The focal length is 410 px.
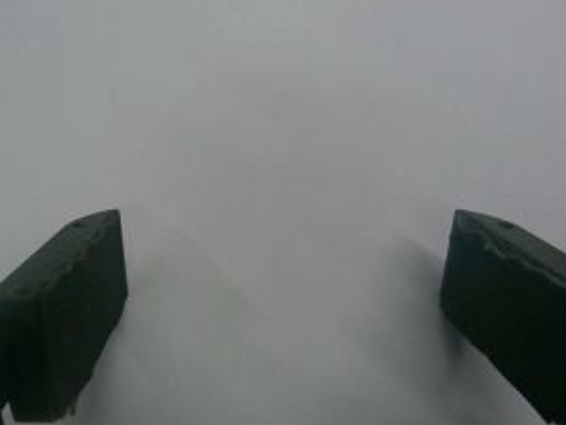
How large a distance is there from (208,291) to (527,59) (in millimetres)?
133

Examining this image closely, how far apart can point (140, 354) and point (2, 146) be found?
77 mm

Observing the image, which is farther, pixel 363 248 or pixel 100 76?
pixel 100 76

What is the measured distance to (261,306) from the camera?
99 mm

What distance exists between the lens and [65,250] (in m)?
0.063

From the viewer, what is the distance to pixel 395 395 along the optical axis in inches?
3.63

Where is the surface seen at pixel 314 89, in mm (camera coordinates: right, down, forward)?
(10, -40, 134)

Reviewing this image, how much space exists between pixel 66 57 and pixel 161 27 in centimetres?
3.4

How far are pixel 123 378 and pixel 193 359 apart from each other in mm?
16

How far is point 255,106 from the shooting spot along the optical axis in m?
0.129

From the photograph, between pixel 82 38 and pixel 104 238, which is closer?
pixel 104 238

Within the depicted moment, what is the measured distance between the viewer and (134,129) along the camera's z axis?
0.398 ft

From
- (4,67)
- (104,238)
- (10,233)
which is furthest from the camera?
(4,67)

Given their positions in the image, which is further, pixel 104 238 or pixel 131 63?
pixel 131 63

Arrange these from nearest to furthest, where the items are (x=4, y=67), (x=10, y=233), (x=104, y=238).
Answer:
(x=104, y=238) < (x=10, y=233) < (x=4, y=67)

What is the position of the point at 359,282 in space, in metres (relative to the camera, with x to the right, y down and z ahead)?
(0.019, 0.017, 0.104)

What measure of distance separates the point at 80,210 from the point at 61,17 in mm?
83

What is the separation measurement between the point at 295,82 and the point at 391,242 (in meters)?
0.061

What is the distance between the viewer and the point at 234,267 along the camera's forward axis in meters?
0.103

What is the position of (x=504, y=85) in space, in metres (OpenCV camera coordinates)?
(0.072, -0.041, 0.140)

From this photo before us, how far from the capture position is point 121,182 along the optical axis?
0.112 m

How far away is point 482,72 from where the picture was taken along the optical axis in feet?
0.466

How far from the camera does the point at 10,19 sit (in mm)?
141
